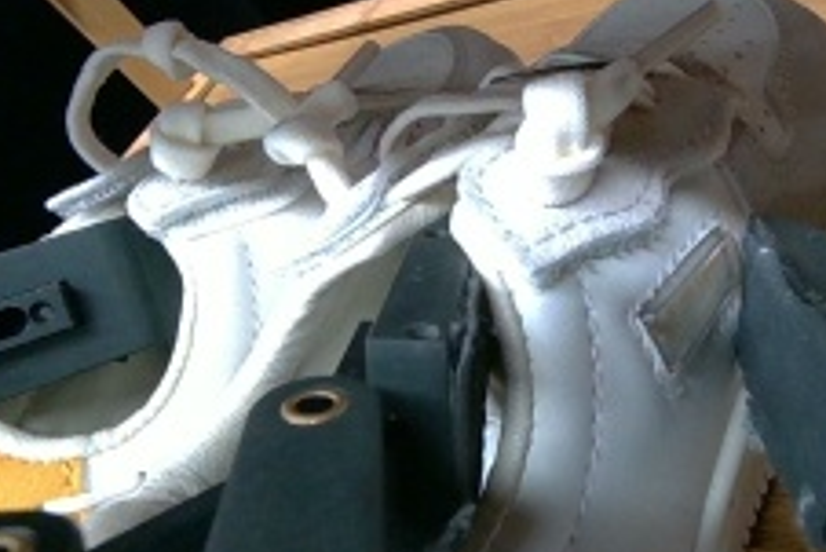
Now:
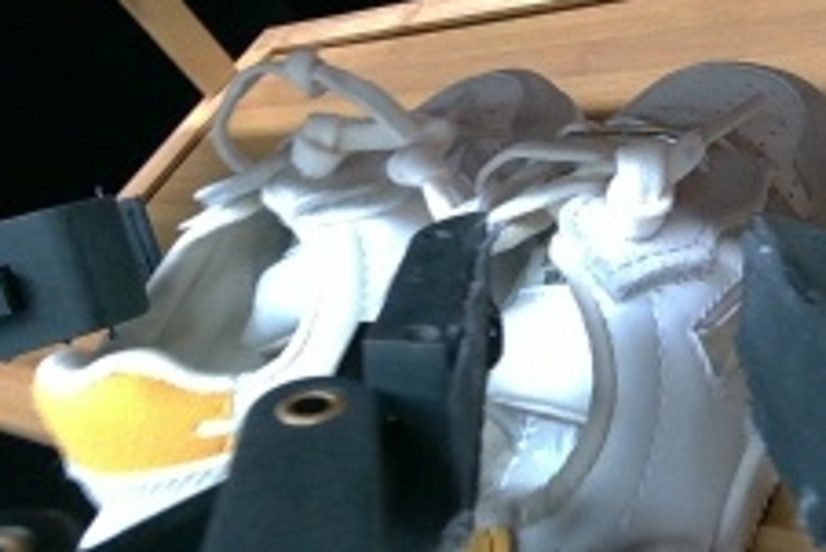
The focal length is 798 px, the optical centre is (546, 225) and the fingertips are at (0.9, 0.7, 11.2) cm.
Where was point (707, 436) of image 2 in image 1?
[664, 453]
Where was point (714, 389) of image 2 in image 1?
[668, 390]
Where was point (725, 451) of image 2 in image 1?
[691, 466]
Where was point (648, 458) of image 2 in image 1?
[584, 491]
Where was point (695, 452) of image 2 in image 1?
[649, 474]
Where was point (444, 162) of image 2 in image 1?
[334, 135]
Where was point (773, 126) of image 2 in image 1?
[737, 45]
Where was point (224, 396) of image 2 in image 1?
[74, 463]
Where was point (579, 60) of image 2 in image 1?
[544, 41]
